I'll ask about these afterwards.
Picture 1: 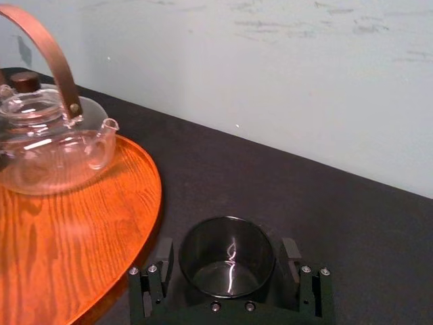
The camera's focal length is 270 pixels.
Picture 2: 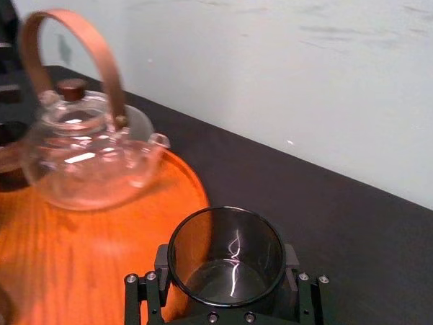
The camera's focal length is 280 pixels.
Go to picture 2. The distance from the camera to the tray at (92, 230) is 10.9 in.
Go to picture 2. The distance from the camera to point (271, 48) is 14.1 in.
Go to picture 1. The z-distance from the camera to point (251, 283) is 8.6 in.
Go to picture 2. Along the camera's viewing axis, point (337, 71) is 12.5 in out.
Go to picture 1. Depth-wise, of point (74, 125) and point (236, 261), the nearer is point (236, 261).
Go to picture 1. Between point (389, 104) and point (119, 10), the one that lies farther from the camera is point (119, 10).
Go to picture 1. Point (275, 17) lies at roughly 12.4 in from the camera.
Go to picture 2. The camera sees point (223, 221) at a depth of 7.5 in.
